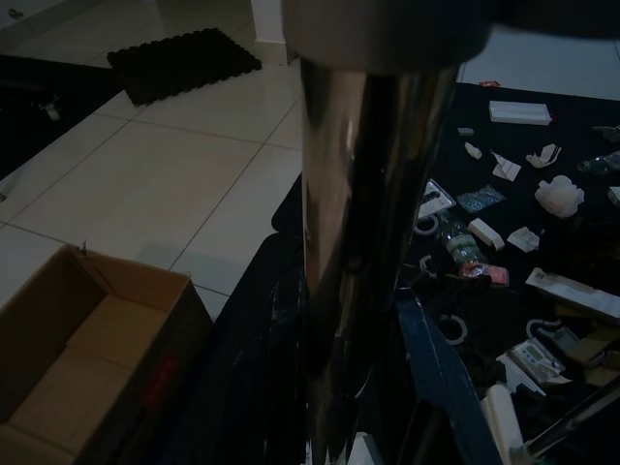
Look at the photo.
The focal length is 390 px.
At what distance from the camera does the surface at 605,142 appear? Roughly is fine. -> It's about 1.13 m away.
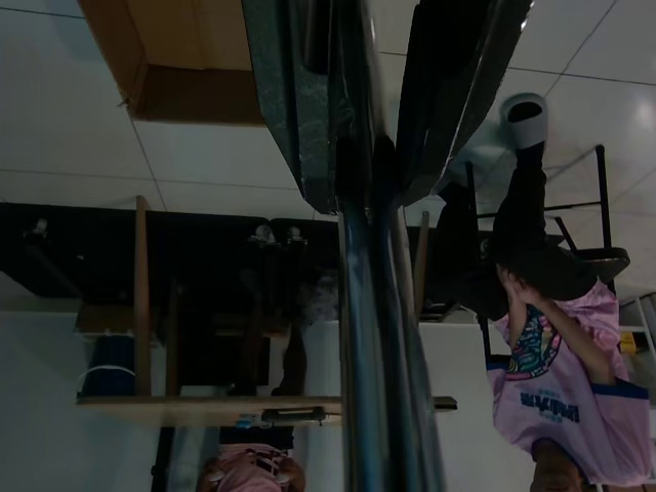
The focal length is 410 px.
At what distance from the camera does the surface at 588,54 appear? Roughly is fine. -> It's about 0.94 m away.
